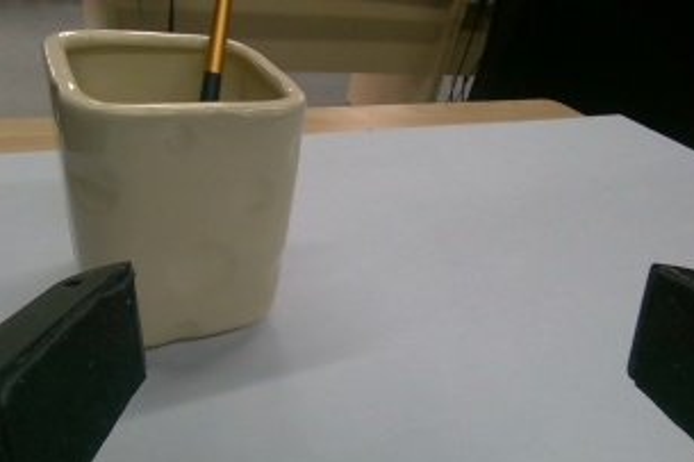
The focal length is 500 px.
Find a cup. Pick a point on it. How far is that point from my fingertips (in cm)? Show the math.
Where the fingertips would meet: pixel (376, 305), depth ≈ 11.4 cm
Cup: pixel (183, 165), depth ≈ 16.0 cm
Forward = object depth − fingertip depth = 16.0 − 11.4 = 4.6 cm
Right of the fingertips ≈ -5.9 cm
Down from the fingertips ≈ -4.3 cm
Straight-line distance = √(forward² + right² + down²) = √(4.6² + (-5.9)² + (-4.3)²) = 8.6 cm
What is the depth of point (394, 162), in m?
0.41
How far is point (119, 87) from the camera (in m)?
0.21
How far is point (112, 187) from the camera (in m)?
0.16
